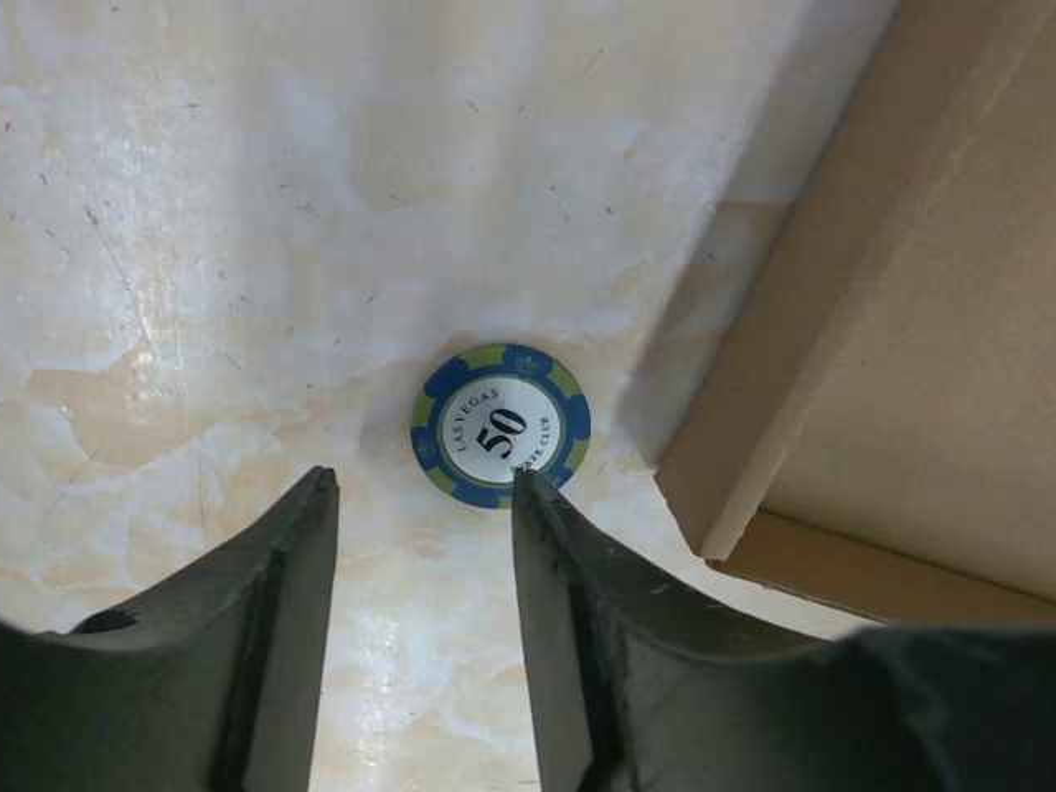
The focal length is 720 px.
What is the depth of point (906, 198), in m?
0.11
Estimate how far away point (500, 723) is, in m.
0.20
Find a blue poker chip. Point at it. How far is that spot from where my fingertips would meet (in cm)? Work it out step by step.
Where the fingertips would meet: at (423, 488), depth ≈ 14.9 cm
Blue poker chip: at (502, 421), depth ≈ 15.8 cm
Ahead = object depth − fingertip depth = 15.8 − 14.9 = 0.9 cm
Right of the fingertips ≈ 1.7 cm
Down from the fingertips ≈ -1.4 cm
Straight-line distance = √(ahead² + right² + down²) = √(0.9² + 1.7² + (-1.4)²) = 2.4 cm
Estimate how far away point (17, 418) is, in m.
0.17
